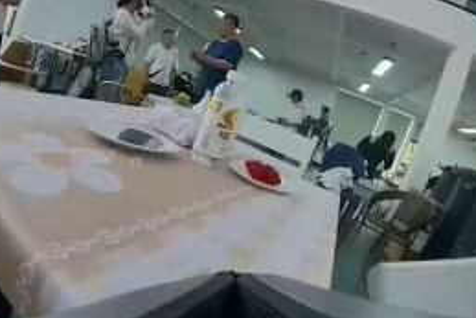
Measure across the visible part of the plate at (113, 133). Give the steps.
True span ≈ 16.6 cm
Edges: (88, 129), (176, 146)
Span in the image = √((176 − 88)² + (146 − 129)²) = 90 px
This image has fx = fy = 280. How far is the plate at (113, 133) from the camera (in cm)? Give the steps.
Distance from the camera = focal length × true span / span in the image = 280 × 16.6 / 90 = 51.6 cm
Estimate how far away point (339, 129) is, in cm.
533.2
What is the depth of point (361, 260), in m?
2.22
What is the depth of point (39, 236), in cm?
18.1
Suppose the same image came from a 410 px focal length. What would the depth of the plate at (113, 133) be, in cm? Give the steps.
Distance from the camera = focal length × true span / span in the image = 410 × 16.6 / 90 = 75.6 cm
